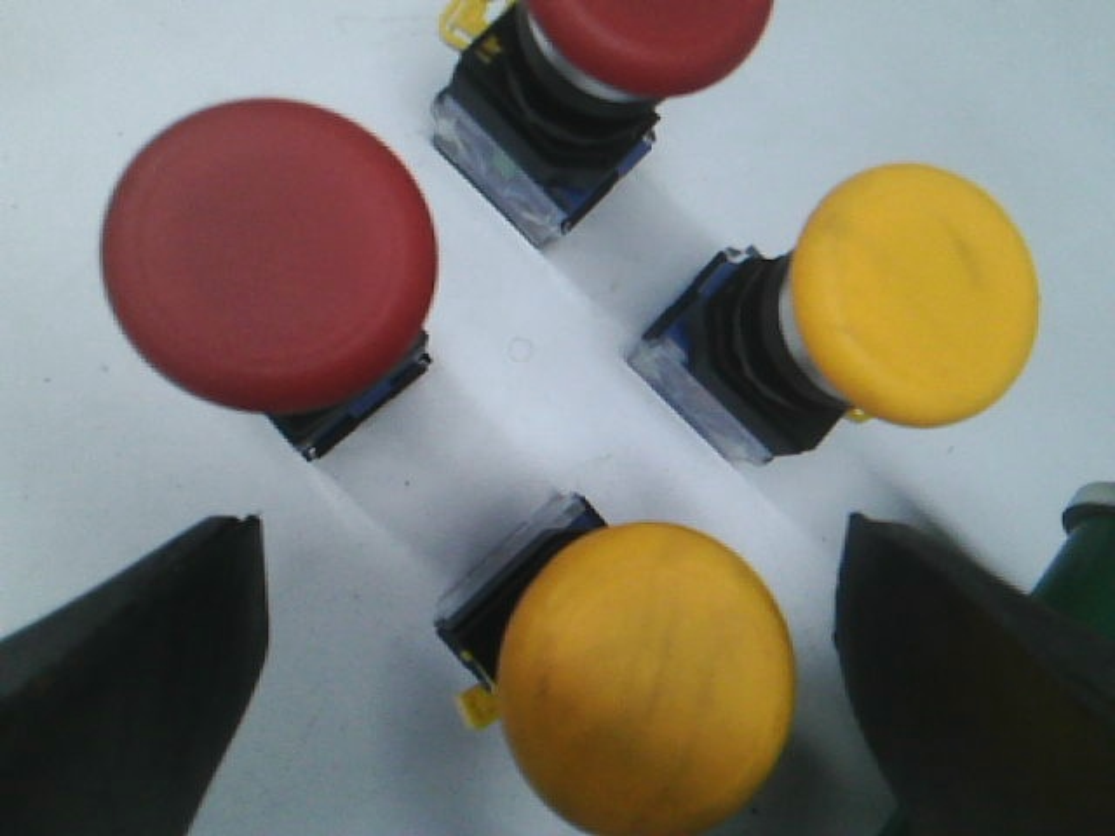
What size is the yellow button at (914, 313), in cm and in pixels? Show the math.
Physical size ≈ 3.8 cm
Edge pixels: (914, 164), (914, 424)
Size in the image = 424 - 164 = 260 px
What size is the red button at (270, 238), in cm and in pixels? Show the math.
Physical size ≈ 3.8 cm
Edge pixels: (270, 100), (270, 411)
Size in the image = 411 - 100 = 311 px
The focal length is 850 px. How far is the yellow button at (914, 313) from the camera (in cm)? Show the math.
Distance from the camera = focal length × physical size / size in the image = 850 × 3.8 / 260 = 12.4 cm
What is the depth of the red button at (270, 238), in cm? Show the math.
Distance from the camera = focal length × physical size / size in the image = 850 × 3.8 / 311 = 10.4 cm
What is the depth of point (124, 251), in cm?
9.8
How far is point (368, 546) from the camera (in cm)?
17.1
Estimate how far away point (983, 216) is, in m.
0.126
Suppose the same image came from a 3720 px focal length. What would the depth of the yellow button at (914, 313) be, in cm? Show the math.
Distance from the camera = focal length × physical size / size in the image = 3720 × 3.8 / 260 = 54.4 cm
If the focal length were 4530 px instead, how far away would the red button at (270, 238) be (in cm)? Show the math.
Distance from the camera = focal length × physical size / size in the image = 4530 × 3.8 / 311 = 55.4 cm
